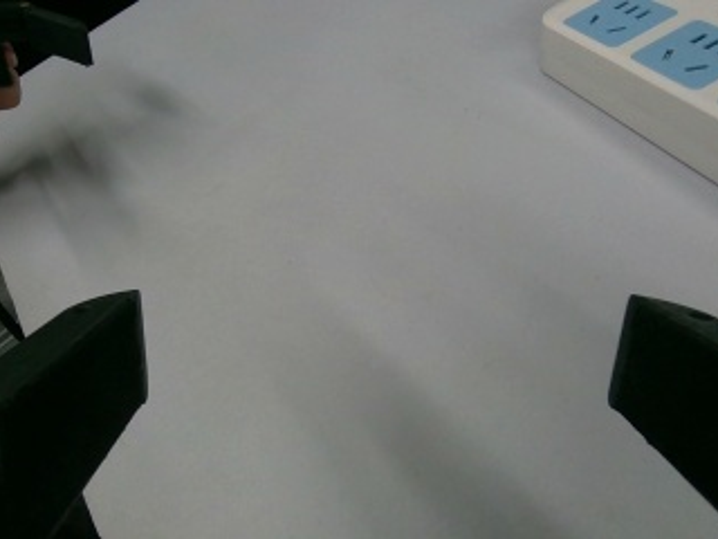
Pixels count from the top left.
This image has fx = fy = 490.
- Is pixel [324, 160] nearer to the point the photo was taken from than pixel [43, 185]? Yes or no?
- yes
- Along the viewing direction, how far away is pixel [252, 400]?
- Approximately 0.202 meters.
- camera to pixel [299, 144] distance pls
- Approximately 0.288 meters.
